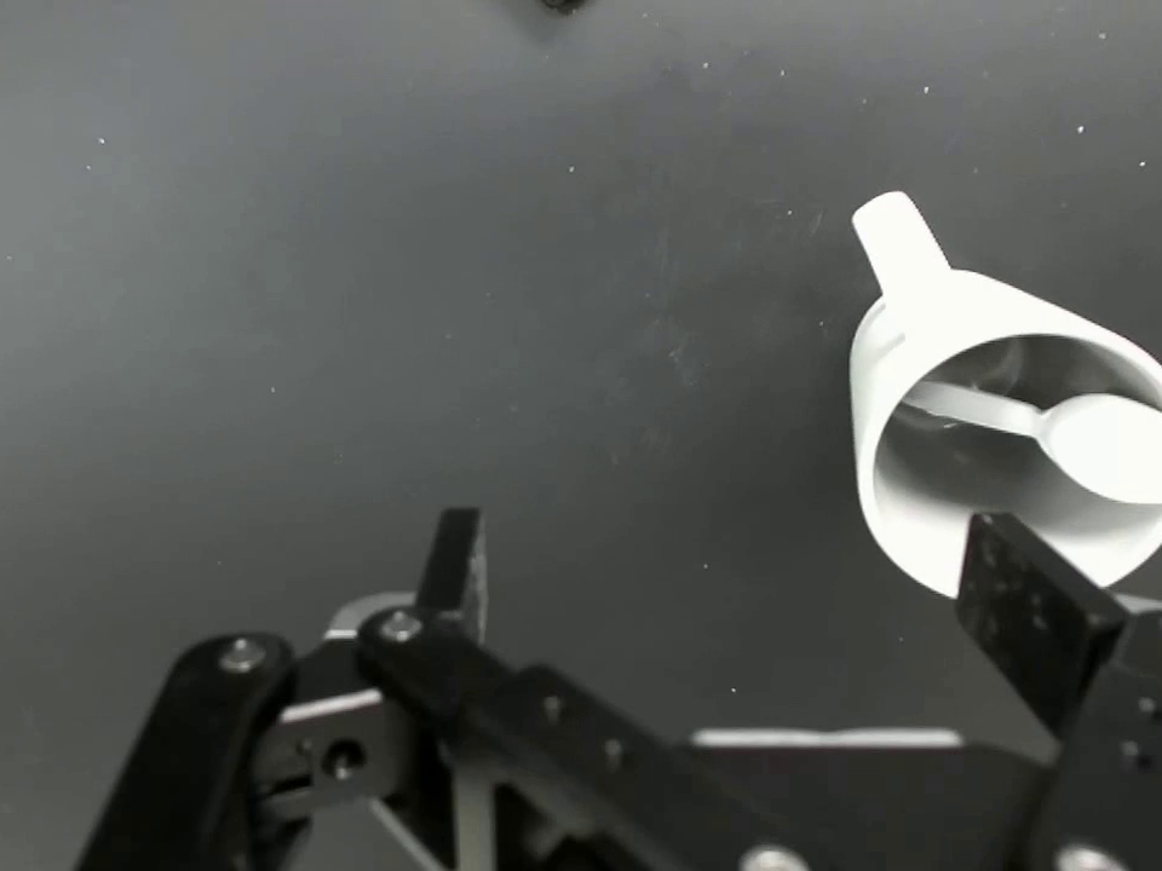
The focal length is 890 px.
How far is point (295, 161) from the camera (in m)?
0.39
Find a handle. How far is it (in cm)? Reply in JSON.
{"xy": [898, 240], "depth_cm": 26.0}
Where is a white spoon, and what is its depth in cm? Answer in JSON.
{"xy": [1123, 449], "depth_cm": 24.9}
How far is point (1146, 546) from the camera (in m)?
0.24
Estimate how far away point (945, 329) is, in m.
0.25
